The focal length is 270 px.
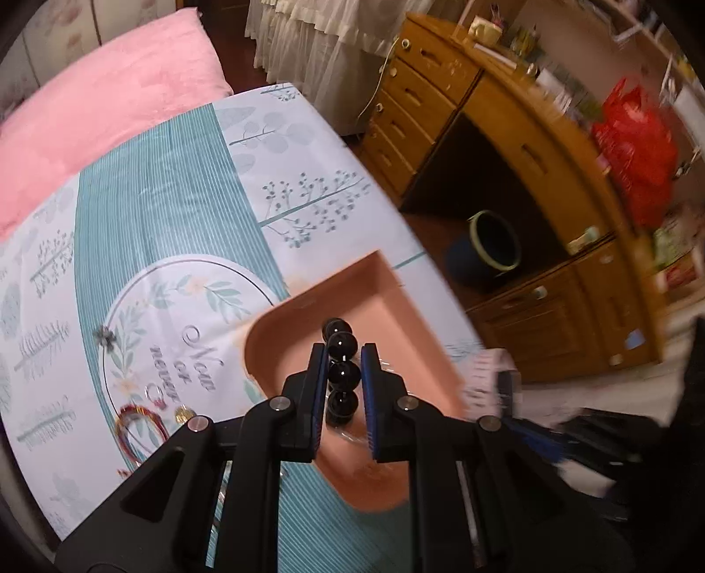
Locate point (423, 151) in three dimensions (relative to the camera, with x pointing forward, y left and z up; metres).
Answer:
(0.832, -0.264, 0.433)

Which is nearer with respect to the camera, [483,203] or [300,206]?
[300,206]

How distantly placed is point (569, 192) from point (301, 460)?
0.699 meters

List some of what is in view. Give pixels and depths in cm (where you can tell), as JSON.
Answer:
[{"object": "pink box", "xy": [397, 300], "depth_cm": 22.2}, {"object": "black bead bracelet", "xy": [342, 373]}]

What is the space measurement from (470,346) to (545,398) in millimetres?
797

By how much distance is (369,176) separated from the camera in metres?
0.300

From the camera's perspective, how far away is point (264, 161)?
281 millimetres

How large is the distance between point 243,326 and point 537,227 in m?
1.030

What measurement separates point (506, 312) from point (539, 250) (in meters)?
0.302

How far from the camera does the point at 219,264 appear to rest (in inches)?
9.10

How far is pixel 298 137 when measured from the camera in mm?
303

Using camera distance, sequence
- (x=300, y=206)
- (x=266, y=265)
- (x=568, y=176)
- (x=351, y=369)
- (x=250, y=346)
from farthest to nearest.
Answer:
(x=568, y=176), (x=300, y=206), (x=266, y=265), (x=250, y=346), (x=351, y=369)

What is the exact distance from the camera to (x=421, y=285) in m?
0.264

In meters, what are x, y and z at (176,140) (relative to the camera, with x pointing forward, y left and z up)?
(0.270, 0.221, 0.180)

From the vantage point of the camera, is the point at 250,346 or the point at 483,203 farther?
the point at 483,203

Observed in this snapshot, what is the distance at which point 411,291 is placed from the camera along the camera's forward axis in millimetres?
259

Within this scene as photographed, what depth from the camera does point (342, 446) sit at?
0.640 ft

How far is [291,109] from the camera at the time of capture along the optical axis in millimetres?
321
